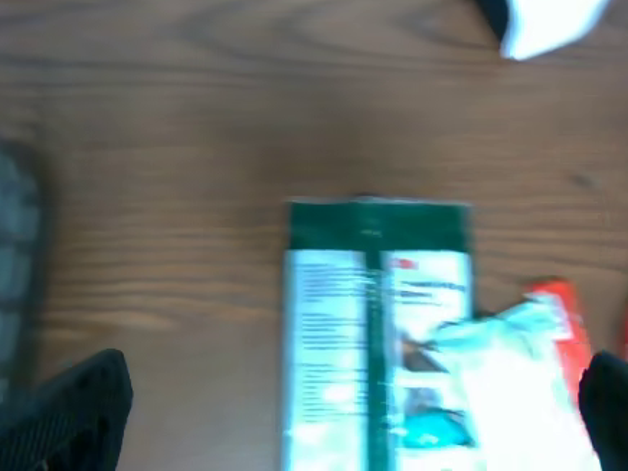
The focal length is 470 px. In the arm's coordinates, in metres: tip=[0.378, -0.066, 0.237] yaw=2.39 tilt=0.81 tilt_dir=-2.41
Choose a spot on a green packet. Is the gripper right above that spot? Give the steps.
Green packet: at (379, 267)
Spot straight below the gripper: (316, 379)
Gap right in the picture ≈ 0.044 m
Gap up in the picture ≈ 0.079 m
Picture right, in the arm's axes = (cos(yaw), sin(yaw)) = (cos(2.39), sin(2.39)) = (-0.731, 0.683)
Picture up, in the arm's axes = (-sin(yaw), cos(yaw)) = (-0.683, -0.731)
Move = gap right * picture right + gap up * picture up = 0.044 * (-0.731, 0.683) + 0.079 * (-0.683, -0.731) = (-0.086, -0.028) m
New position = tip + move = (0.378, -0.066) + (-0.086, -0.028) = (0.292, -0.094) m
Distance to move = sqrt((-0.086)^2 + (-0.028)^2) = 0.090 m
Lined up (within 0.02 m)? 0.090 >= 0.02, so no
